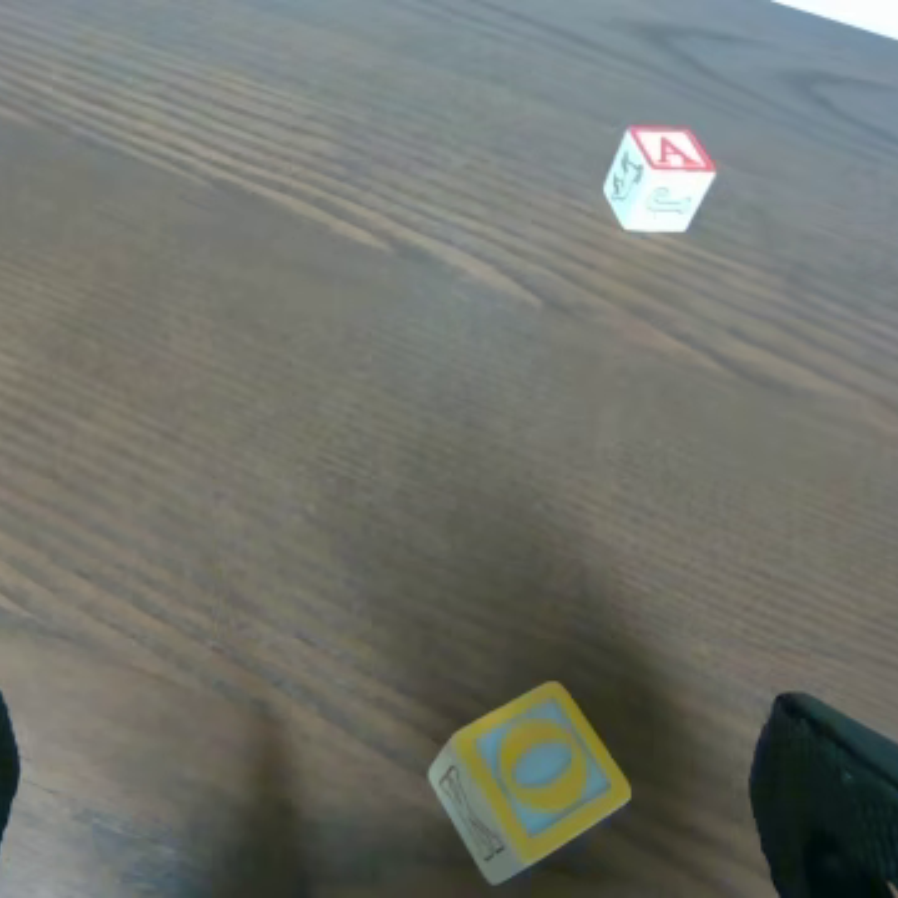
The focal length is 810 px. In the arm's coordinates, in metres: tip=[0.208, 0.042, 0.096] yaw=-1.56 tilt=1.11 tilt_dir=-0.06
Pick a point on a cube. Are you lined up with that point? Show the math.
Cube: pixel (525, 774)
Going straight down, the gripper lands at: (302, 889)
Offset right in the picture ≈ 0.043 m
Offset up in the picture ≈ 0.019 m
Picture right, in the arm's axes = (cos(yaw), sin(yaw)) = (cos(-1.56), sin(-1.56)) = (0.011, -1.000)
Picture up, in the arm's axes = (-sin(yaw), cos(yaw)) = (1.000, 0.011)
Move = offset right * picture right + offset up * picture up = 0.043 * (0.011, -1.000) + 0.019 * (1.000, 0.011) = (0.019, -0.043) m
Target = tip + move = (0.208, 0.042) + (0.019, -0.043) = (0.227, -0.001) m
Length of the move = sqrt(0.019^2 + (-0.043)^2) = 0.047 m
Lined up (within 0.02 m)? 0.047 >= 0.02, so no
